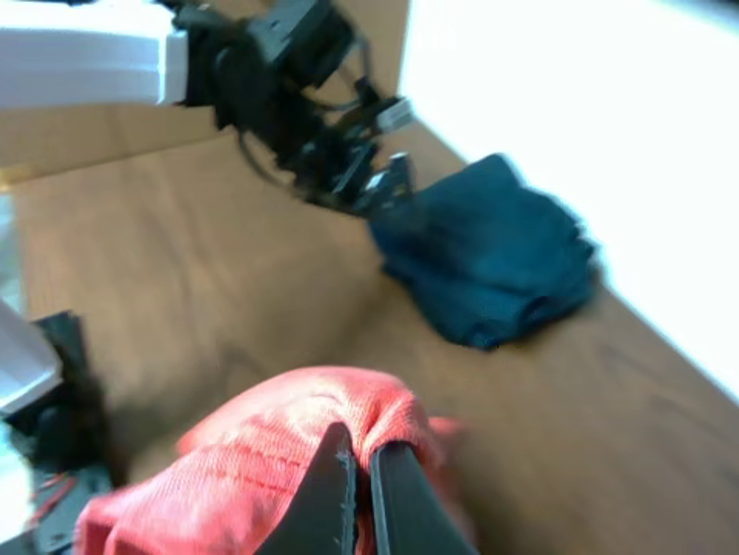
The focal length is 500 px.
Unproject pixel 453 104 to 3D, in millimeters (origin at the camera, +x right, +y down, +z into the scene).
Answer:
(166, -343, 990)

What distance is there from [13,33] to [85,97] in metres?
0.049

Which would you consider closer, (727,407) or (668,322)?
(727,407)

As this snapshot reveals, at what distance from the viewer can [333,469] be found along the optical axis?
0.072 metres

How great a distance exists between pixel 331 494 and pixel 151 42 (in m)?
0.312

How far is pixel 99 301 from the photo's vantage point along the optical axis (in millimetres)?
693

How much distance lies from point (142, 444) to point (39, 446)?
13.6cm

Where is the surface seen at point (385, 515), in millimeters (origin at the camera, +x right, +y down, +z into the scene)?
(2, 29, 61)

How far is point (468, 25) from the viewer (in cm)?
88.0

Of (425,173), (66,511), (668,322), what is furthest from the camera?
(425,173)

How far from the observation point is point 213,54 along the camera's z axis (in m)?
0.329

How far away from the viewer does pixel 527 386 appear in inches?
25.69

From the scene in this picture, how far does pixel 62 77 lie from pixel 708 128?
0.659 meters

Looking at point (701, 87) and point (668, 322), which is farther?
point (668, 322)

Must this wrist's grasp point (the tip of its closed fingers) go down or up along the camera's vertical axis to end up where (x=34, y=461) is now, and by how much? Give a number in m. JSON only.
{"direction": "down", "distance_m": 0.140}

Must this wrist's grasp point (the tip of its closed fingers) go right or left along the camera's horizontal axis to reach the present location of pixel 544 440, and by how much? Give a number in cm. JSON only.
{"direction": "right", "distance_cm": 21.2}

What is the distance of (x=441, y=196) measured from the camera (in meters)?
0.744

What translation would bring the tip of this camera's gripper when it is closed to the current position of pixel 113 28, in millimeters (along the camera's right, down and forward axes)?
(-143, -176, 183)

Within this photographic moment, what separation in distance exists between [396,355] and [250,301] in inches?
8.74

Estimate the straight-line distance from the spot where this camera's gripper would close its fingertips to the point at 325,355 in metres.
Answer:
0.574

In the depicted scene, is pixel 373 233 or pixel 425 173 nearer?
pixel 373 233

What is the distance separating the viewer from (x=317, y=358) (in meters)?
0.657

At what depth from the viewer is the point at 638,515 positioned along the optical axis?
55.2 cm

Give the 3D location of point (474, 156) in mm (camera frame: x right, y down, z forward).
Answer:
(207, -238, 985)

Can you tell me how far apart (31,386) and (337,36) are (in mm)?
378

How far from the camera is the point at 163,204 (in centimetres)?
83.6

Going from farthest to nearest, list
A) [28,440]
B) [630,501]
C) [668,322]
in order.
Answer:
[668,322]
[630,501]
[28,440]
